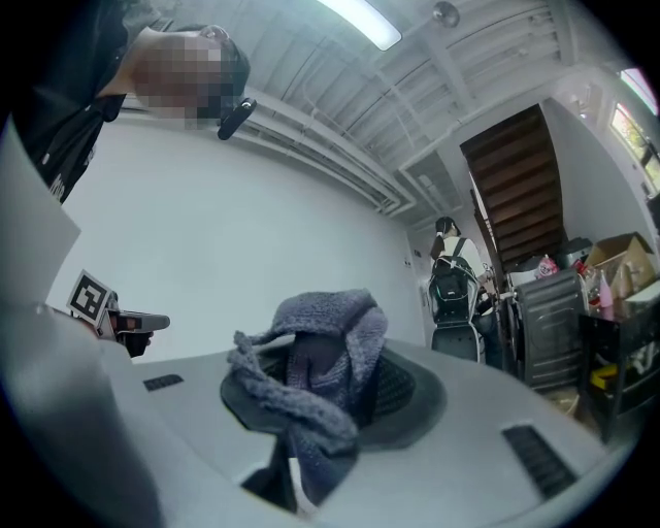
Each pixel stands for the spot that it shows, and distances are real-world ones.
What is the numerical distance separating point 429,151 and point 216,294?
2.130 meters

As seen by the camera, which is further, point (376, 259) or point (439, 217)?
point (439, 217)

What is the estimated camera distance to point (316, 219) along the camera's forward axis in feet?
4.522

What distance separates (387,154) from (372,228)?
3.078ft

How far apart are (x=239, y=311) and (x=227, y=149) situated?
4.298 feet

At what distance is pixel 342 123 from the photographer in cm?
125.6

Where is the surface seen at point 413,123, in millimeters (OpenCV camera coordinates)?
(808, -1437, 1206)

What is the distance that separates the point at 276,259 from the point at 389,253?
4.879ft

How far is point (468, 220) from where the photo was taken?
2.553 m

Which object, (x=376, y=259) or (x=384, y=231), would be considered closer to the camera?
(x=376, y=259)

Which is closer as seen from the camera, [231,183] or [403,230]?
[231,183]

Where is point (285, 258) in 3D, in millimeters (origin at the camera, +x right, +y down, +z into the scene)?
(-362, -16, 1080)

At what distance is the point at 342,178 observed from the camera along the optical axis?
153.0 centimetres

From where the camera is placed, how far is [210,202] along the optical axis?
32.86 inches

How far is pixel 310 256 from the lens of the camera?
1.226 m

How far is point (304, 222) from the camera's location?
4.216ft

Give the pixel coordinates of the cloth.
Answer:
[309,361]

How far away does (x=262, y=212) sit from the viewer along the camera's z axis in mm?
1066
